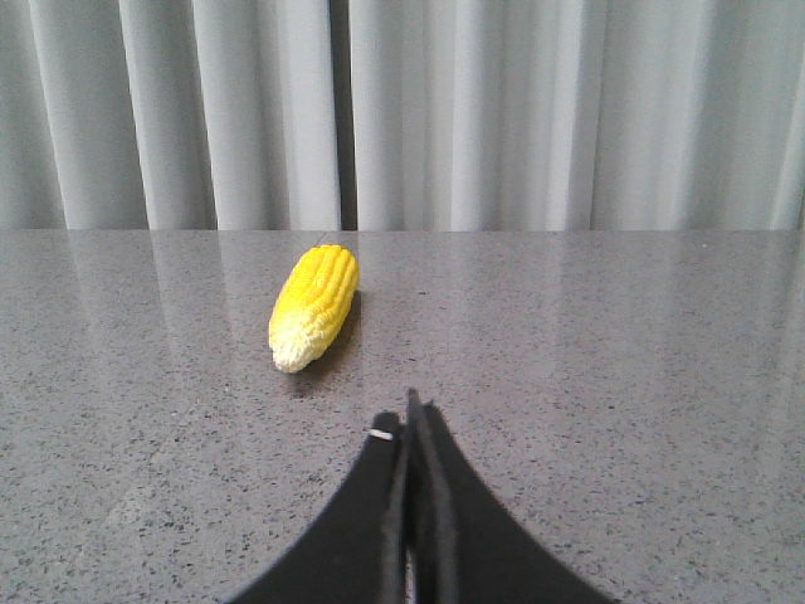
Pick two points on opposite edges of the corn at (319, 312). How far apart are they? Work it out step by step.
Real size ≈ 4.6 cm
Edge pixels: (281, 293), (343, 324)
Size in pixels = √((343 - 281)² + (324 - 293)²) = 69 px
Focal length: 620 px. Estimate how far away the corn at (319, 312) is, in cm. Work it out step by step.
Distance from the camera = focal length · real size / size in pixels = 620 · 4.6 / 69 = 41.3 cm
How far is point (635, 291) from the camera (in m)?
0.529
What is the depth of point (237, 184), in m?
0.757
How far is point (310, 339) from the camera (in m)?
0.370
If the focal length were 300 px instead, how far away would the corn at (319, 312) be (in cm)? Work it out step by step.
Distance from the camera = focal length · real size / size in pixels = 300 · 4.6 / 69 = 20.0 cm
